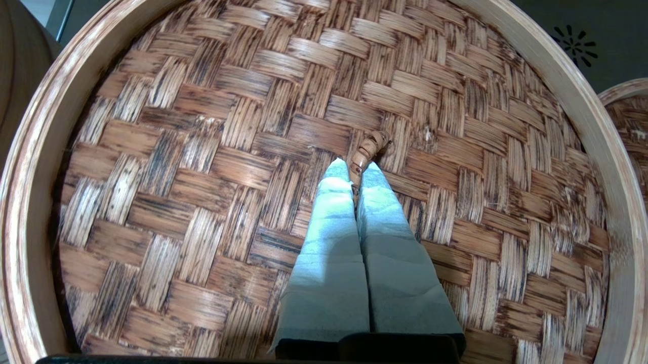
In this photo, of point (17, 207) and point (593, 135), the one closer to the camera is point (17, 207).
Depth comparison of point (616, 188) and point (29, 235): the farther is point (616, 188).
Relative to the camera, point (628, 219) sits at a depth of 14.9 centimetres.
From the lens, point (570, 101) is about 16.8 centimetres away.
The estimated distance from point (29, 235) to point (570, 101) is 24.9 centimetres.
The distance from point (17, 207) to point (593, 135) is 25.3 centimetres.
By my estimate, point (346, 150) is 15.1 centimetres from the camera.
Straight-line distance, point (616, 188) to point (346, 150): 12.9 centimetres.
